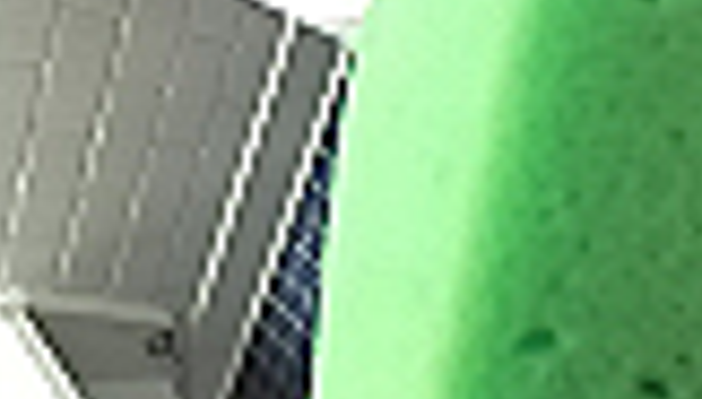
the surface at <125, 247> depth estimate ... 113.8 centimetres
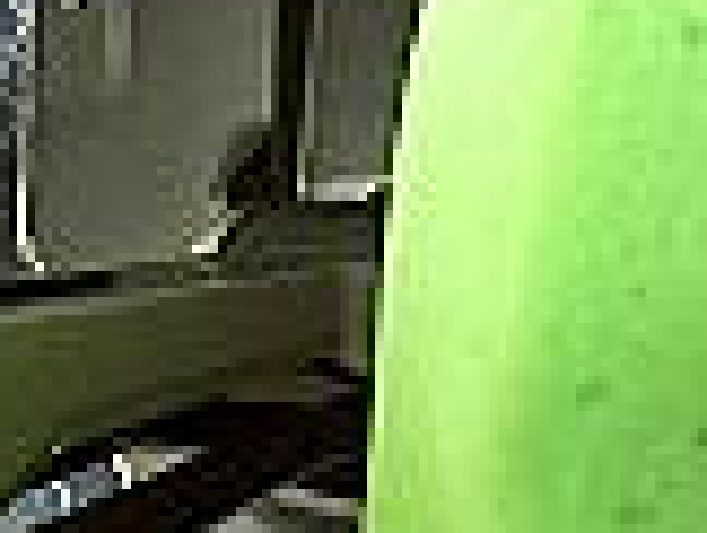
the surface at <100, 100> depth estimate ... 58.9 centimetres
